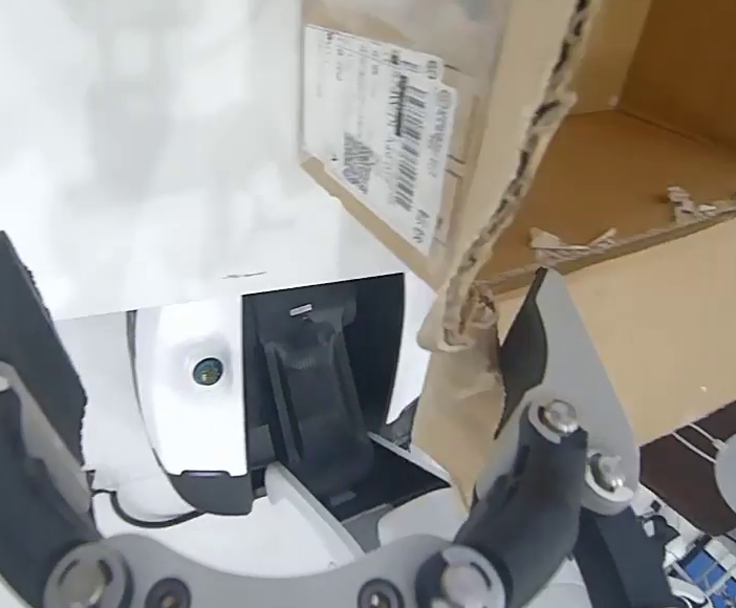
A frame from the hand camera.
the point at column 126, row 284 further than 70 cm from cam -> No
The point at column 121, row 458 — depth in cm? -> 125.0
Estimate the camera's range to the point at column 706, row 84. I need it in cm. -> 38.6
